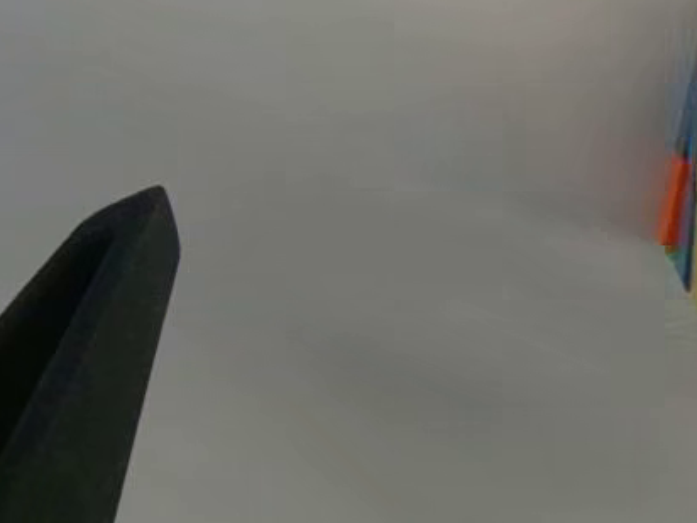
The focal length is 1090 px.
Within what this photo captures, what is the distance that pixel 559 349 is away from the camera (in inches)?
9.10

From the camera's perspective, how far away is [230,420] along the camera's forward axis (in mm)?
249

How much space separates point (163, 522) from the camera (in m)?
0.256

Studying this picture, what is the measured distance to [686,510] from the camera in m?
0.231

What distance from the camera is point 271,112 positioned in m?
0.236

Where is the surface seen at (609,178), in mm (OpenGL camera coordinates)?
(55, 17, -223)

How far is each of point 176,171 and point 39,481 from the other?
160 millimetres

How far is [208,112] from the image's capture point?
0.783 ft

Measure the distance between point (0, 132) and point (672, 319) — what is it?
15.0 centimetres

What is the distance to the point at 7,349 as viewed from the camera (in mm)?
98

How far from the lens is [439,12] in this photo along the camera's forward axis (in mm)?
225

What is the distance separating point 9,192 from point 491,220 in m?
0.105

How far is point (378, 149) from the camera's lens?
9.15 inches

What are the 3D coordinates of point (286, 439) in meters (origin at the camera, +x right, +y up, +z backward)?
(-0.013, -0.039, -0.247)

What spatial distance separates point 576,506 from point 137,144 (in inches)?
4.85

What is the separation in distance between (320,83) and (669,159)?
0.074 metres

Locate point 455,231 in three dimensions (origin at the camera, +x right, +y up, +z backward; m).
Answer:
(0.024, 0.006, -0.232)

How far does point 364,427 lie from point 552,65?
3.48 inches
